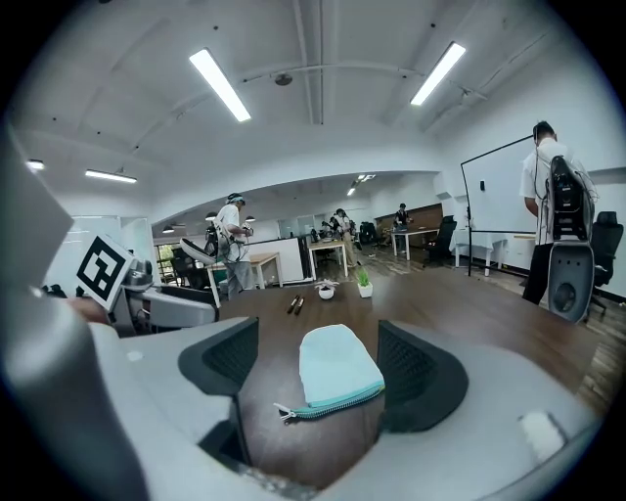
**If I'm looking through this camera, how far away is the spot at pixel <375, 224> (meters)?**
About 5.551 m

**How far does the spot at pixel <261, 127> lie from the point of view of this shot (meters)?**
About 2.612 m

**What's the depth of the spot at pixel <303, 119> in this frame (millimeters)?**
About 2576 mm

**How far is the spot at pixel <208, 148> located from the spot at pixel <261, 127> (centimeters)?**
About 140.6 cm

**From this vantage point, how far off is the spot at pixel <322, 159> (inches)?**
About 106.4 in

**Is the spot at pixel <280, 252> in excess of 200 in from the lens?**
No

